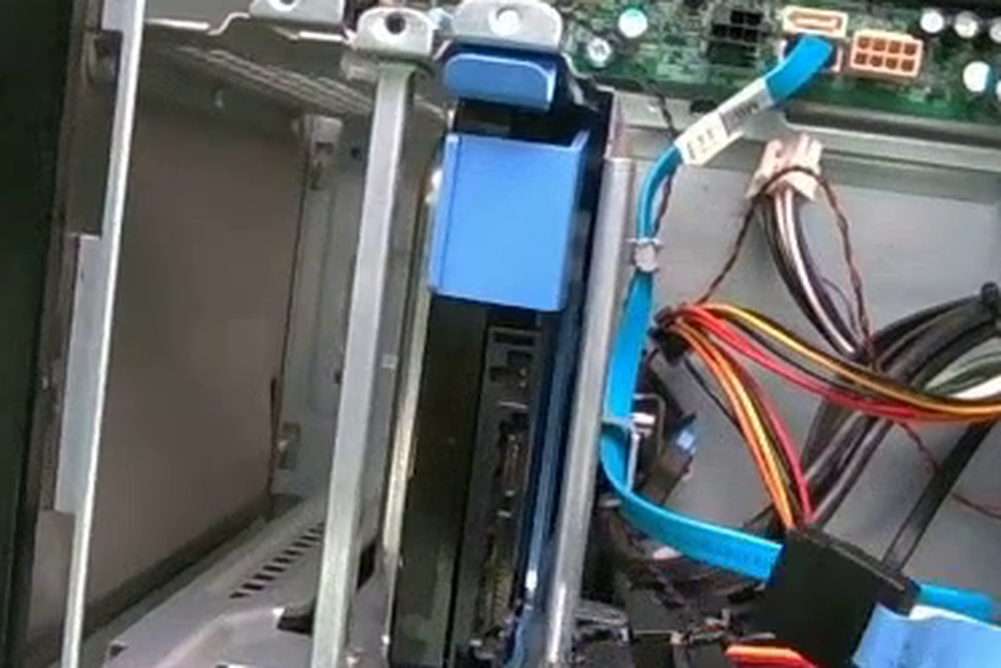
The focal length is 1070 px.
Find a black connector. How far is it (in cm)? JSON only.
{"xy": [825, 588], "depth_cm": 16.4}
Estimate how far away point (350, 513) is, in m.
0.18
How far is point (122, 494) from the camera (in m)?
0.22
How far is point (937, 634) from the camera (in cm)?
15.6
